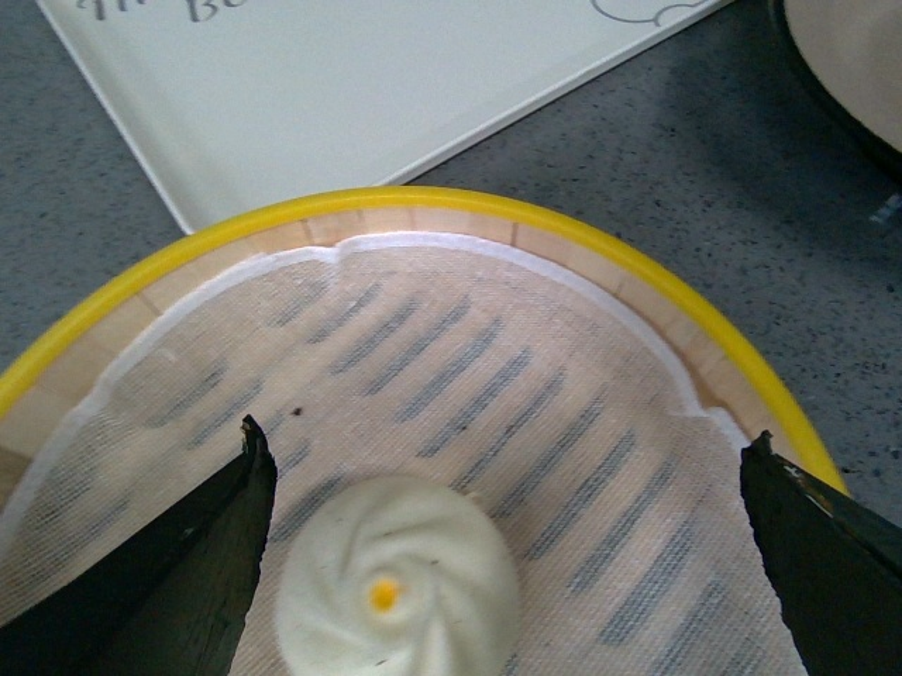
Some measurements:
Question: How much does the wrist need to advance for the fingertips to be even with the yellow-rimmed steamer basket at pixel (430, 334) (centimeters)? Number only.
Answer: 8.7

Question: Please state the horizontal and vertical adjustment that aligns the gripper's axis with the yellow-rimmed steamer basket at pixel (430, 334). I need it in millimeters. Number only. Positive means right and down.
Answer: -15, 21

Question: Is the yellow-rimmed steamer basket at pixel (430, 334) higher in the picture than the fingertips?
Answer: yes

